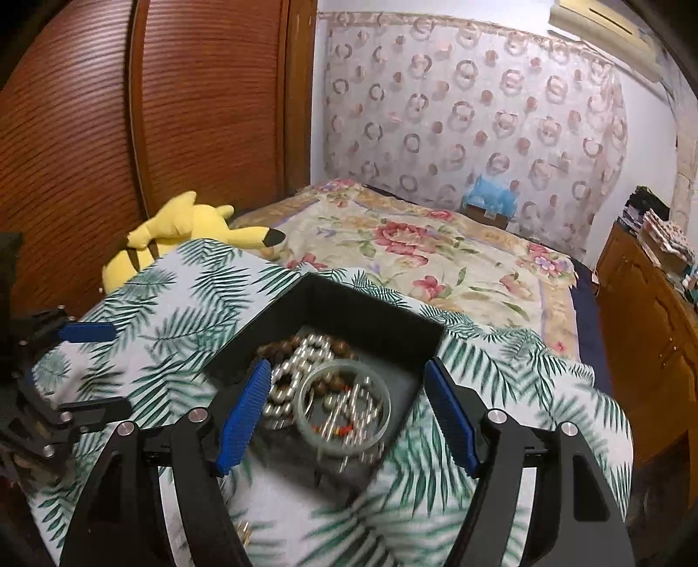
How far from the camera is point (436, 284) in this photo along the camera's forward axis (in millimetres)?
803

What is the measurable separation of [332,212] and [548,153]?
4.942 ft

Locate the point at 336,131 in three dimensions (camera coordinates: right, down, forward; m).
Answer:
(-0.092, -1.325, 1.903)

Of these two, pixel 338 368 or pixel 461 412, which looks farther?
pixel 338 368

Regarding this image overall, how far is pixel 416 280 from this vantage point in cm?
80.9

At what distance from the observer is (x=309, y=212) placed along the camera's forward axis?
108.0 centimetres

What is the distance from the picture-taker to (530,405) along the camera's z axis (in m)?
0.189

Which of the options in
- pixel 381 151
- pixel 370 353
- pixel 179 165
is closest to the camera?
pixel 370 353

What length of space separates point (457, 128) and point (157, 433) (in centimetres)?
200.8

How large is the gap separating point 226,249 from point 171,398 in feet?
0.801

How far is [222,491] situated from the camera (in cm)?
13.8

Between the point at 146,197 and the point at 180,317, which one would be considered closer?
the point at 180,317

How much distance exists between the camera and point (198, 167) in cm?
81.6

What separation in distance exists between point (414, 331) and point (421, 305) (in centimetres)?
52.7

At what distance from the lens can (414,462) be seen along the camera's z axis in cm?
16.4

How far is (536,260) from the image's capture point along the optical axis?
96.4 centimetres

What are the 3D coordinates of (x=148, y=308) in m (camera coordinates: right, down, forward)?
(-0.251, 0.018, 0.271)

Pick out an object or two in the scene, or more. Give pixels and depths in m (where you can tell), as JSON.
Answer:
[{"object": "floral bedspread", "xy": [419, 249], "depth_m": 0.963}, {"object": "patterned curtain", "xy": [471, 105], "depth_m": 1.324}, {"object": "bangle", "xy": [343, 402]}]
